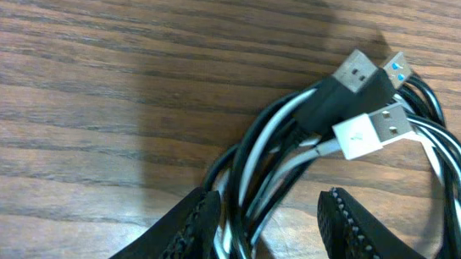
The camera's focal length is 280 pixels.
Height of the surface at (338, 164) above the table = 0.0 centimeters.
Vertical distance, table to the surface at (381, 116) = 3.3 centimeters.
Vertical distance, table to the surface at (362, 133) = 3.1 centimeters.
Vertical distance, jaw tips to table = 2.6 centimeters.
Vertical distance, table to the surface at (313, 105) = 2.3 centimeters.
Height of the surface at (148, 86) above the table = 0.0 centimeters.
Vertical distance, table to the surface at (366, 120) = 3.1 centimeters.
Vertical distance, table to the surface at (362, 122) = 3.1 centimeters.
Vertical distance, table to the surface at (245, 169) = 1.5 centimeters.
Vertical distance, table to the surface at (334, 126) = 2.6 centimeters.
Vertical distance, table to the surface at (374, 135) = 3.3 centimeters.
